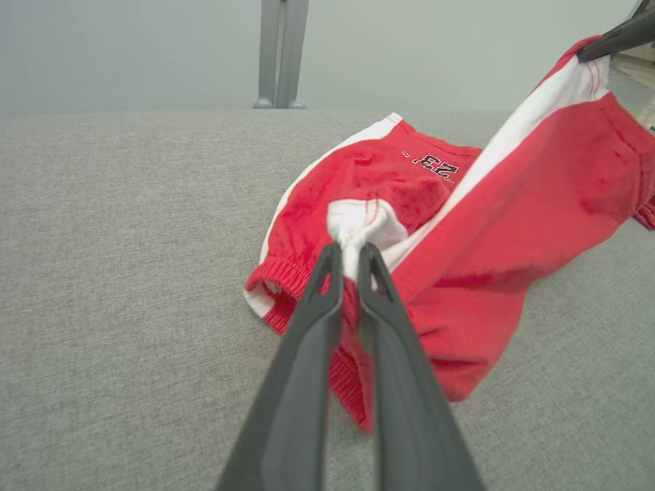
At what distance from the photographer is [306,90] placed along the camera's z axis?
0.687 metres

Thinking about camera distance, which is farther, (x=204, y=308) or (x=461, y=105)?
(x=461, y=105)

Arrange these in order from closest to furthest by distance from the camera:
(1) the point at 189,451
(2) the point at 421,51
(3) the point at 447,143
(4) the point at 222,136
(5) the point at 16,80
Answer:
(1) the point at 189,451 → (4) the point at 222,136 → (3) the point at 447,143 → (5) the point at 16,80 → (2) the point at 421,51

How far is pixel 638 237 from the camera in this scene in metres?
0.341

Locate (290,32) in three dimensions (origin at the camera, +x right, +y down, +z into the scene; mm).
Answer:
(-68, -392, 595)

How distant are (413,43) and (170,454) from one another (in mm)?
800

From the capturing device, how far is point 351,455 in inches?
6.37

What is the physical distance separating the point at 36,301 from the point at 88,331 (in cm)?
3.6

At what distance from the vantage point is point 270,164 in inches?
11.65

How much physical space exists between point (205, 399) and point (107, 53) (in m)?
0.602

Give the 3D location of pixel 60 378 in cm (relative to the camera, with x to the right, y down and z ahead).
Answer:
(-12.6, 6.3, 15.8)

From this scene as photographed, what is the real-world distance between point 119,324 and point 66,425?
5.0 centimetres

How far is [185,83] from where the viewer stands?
0.599 meters

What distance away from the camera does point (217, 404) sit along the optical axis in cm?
16.4

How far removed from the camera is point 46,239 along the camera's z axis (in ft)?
0.676

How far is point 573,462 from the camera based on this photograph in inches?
7.20

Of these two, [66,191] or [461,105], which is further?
[461,105]
